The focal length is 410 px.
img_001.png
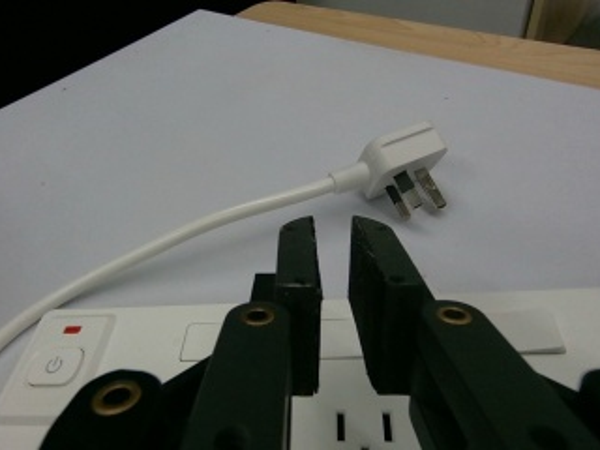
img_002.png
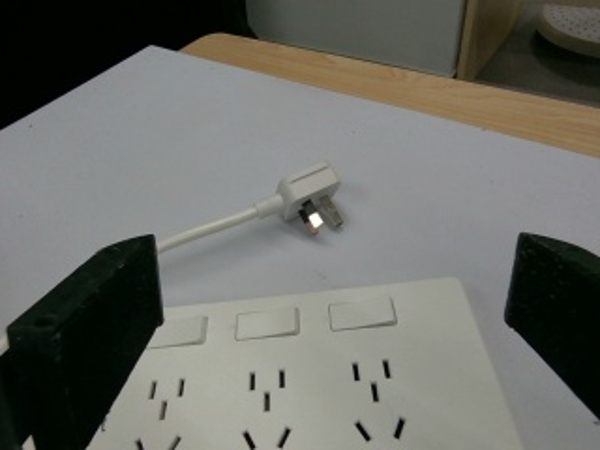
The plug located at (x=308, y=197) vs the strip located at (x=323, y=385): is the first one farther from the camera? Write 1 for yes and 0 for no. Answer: 1
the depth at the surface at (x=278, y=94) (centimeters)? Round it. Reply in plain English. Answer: I'd estimate 38 cm.
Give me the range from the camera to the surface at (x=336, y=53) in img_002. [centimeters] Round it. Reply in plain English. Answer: 148 cm.
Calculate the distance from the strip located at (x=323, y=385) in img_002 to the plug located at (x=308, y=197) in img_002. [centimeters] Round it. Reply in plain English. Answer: Roughly 11 cm.
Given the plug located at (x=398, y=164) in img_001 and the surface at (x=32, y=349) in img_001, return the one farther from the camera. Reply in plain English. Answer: That would be the plug located at (x=398, y=164) in img_001.
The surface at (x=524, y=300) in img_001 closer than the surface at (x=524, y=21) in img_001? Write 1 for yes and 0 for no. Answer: 1
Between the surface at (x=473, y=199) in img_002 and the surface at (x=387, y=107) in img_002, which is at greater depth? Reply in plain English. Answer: I'd go with the surface at (x=387, y=107) in img_002.
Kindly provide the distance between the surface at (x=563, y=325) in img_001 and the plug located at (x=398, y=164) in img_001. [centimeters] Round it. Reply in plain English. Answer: About 9 cm apart.
